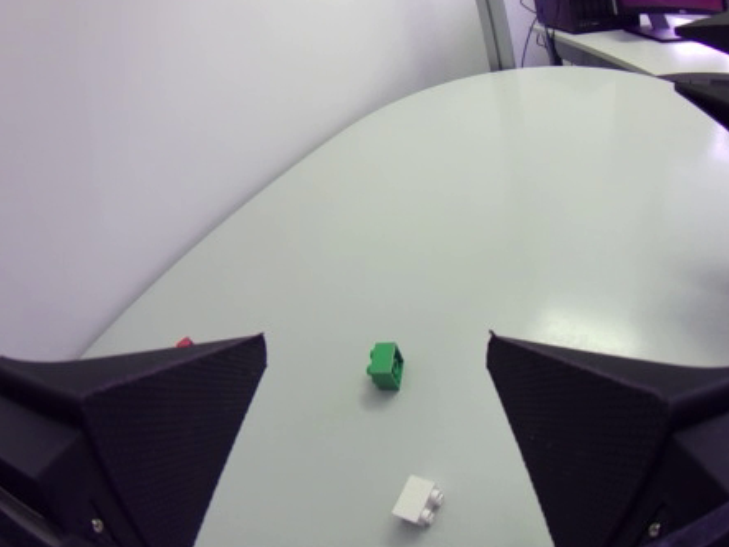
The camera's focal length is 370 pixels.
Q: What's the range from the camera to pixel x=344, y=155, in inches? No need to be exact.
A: About 27 inches.
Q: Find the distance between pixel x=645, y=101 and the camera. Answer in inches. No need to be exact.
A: It's about 21 inches away.
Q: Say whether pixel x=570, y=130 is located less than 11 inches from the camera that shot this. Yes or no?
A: no
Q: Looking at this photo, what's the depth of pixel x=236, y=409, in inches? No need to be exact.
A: Looks like 4 inches.
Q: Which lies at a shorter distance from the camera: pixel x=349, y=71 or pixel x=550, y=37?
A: Pixel x=349, y=71, it seems.
